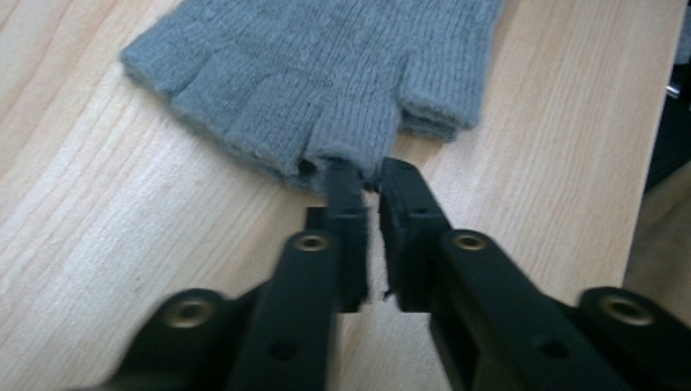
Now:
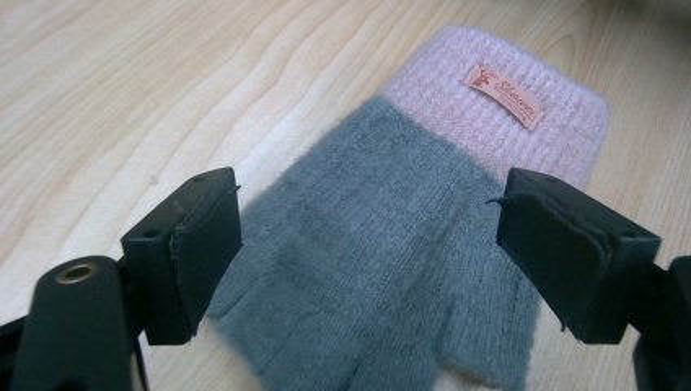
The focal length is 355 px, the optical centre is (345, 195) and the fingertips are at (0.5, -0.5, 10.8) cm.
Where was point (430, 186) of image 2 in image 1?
out of view
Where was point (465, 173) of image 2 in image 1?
out of view
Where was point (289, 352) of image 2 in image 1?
[251, 109]
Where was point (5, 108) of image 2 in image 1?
out of view
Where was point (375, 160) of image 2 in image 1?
out of view
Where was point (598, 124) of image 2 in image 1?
out of view
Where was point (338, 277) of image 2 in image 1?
[291, 38]
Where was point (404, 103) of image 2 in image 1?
out of view
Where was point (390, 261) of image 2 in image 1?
[340, 14]
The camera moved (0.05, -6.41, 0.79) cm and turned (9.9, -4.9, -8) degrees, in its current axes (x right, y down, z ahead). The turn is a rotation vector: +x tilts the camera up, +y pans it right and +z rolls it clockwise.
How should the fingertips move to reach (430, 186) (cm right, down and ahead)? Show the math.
In image 1: out of view, so can't triangulate
Depth ~ 12.9 cm
Right of the camera = (x - centre x) * depth / focal length = (430 - 345) * 12.9 / 355 = 3.1 cm
Down from the camera = (y - centre y) * depth / focal length = (186 - 195) * 12.9 / 355 = -0.3 cm
From the fingertips = (right, down, depth) - fingertips = (3.1, -0.3, 12.9) - (0.5, -0.5, 10.8) = (2.6, 0.2, 2.1) cm
Between the fingers? no
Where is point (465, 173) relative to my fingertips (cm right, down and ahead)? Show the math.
In image 1: out of view, so can't triangulate
Depth ~ 12.8 cm
Right of the camera = (x - centre x) * depth / focal length = (465 - 345) * 12.8 / 355 = 4.3 cm
Down from the camera = (y - centre y) * depth / focal length = (173 - 195) * 12.8 / 355 = -0.8 cm
From the fingertips = (right, down, depth) - fingertips = (4.3, -0.8, 12.8) - (0.5, -0.5, 10.8) = (3.8, -0.3, 2.0) cm
Between the fingers? no
